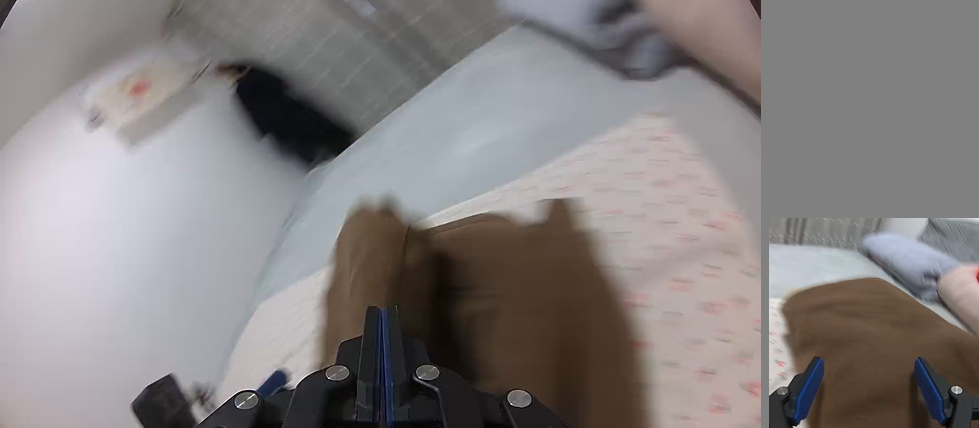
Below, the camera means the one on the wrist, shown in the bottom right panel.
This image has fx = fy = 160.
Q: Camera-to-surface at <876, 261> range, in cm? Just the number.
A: 104.6
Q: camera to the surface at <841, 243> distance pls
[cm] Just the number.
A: 197.4
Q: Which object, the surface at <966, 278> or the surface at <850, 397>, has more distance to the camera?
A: surface at <966, 278>
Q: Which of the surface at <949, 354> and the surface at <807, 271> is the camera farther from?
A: surface at <807, 271>
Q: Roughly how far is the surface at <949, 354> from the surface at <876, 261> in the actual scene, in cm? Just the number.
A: 100.9
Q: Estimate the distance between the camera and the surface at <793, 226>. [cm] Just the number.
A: 150.7
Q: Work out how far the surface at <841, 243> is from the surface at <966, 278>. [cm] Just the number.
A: 187.4
